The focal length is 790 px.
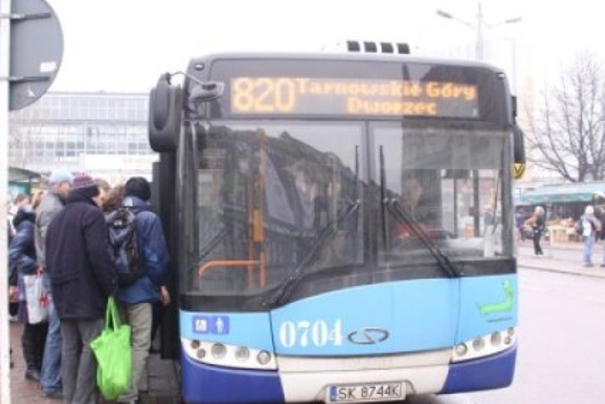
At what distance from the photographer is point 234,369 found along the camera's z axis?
18.3 ft

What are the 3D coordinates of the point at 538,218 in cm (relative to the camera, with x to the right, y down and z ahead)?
(881, 63, 3042)

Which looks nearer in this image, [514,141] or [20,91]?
[20,91]

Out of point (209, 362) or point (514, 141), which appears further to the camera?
point (514, 141)

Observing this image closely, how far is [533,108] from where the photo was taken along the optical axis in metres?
62.1

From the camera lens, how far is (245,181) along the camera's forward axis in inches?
226

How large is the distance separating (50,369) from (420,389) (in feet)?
10.8

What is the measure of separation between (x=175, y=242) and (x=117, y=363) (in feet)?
3.40

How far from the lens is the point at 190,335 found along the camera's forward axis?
564cm

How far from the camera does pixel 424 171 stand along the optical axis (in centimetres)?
607

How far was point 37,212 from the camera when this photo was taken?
23.6 feet

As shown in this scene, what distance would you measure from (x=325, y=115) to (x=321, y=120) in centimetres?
5

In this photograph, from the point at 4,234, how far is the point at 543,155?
187 ft

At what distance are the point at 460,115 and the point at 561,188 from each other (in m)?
42.8

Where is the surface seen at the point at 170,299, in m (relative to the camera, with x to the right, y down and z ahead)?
(-1.11, 0.82, 6.60)

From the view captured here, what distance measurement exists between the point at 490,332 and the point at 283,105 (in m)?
2.32

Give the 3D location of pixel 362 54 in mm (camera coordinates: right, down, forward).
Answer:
(449, -1116, 6150)

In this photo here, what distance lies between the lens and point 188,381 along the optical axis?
567 cm

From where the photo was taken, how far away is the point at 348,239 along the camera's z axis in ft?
19.0

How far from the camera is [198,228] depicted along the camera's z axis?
5702mm
